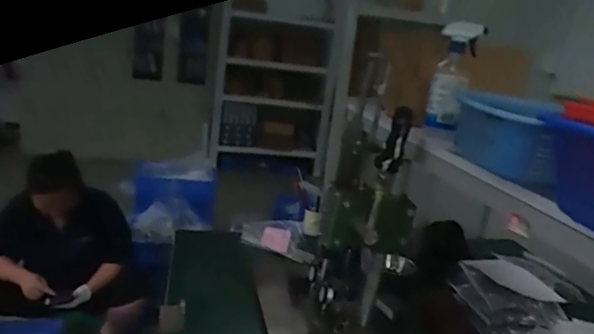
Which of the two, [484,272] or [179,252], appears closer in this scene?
[484,272]

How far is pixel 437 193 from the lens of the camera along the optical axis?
137.1 cm

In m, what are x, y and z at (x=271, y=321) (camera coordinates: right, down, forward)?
(-0.052, 0.317, 0.988)

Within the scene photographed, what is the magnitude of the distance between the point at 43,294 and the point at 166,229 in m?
0.498

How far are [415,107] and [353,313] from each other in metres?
0.455

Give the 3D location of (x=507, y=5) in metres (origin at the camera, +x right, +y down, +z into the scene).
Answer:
(0.461, -0.354, 1.059)

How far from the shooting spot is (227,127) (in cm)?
292.2

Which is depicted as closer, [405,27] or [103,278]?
[405,27]

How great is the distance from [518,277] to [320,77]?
79.54 inches

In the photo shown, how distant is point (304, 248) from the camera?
128.8 centimetres

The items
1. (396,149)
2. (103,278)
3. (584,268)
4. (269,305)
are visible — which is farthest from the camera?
(103,278)

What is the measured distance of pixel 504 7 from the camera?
106.2 centimetres

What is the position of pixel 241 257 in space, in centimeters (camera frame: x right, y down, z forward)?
(-14.3, 23.2, 124.1)

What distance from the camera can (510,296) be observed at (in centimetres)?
108.1

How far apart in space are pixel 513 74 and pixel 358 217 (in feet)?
1.403

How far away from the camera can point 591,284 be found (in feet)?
4.226

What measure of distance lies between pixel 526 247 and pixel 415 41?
0.774 m

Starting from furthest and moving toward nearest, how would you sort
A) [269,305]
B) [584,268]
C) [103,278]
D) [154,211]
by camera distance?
1. [154,211]
2. [103,278]
3. [584,268]
4. [269,305]

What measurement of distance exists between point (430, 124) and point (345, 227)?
26.4 centimetres

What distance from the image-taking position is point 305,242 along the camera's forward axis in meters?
1.290

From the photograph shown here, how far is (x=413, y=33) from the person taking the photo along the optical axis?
904 millimetres

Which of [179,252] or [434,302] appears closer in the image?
[434,302]

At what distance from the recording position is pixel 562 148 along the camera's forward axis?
50.8 centimetres
